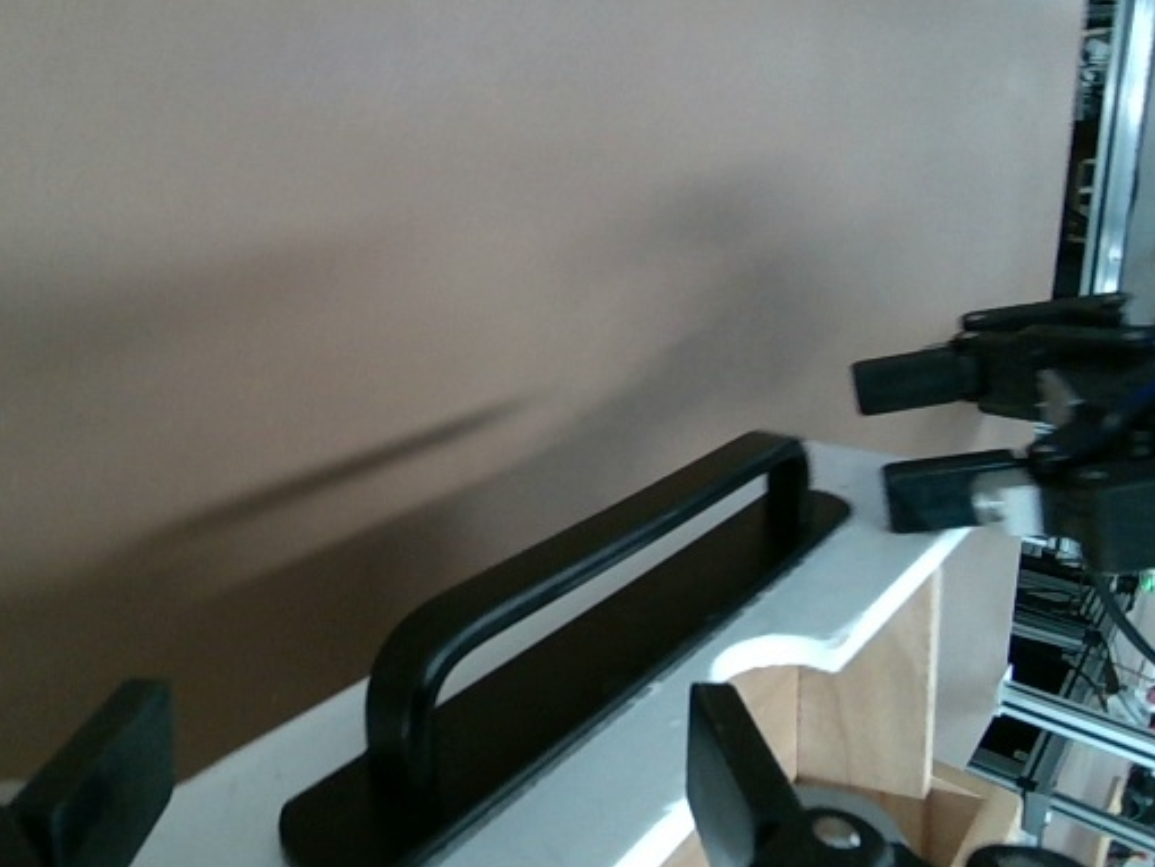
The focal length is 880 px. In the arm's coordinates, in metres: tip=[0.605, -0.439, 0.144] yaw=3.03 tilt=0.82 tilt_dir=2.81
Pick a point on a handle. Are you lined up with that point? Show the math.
Handle: pixel (523, 584)
Spot straight below the gripper: (432, 701)
Error right in the picture: about 0.028 m
Error up in the picture: about 0.013 m
Picture right, in the arm's axes = (cos(yaw), sin(yaw)) = (cos(3.03), sin(3.03)) = (-0.994, 0.111)
Picture up, in the arm's axes = (-sin(yaw), cos(yaw)) = (-0.111, -0.994)
Move = error right * picture right + error up * picture up = 0.028 * (-0.994, 0.111) + 0.013 * (-0.111, -0.994) = (-0.029, -0.010) m
Target = tip + move = (0.605, -0.439) + (-0.029, -0.010) = (0.576, -0.449) m
Distance to move = sqrt((-0.029)^2 + (-0.010)^2) = 0.031 m
Lined up (within 0.02 m)? 0.031 >= 0.02, so no
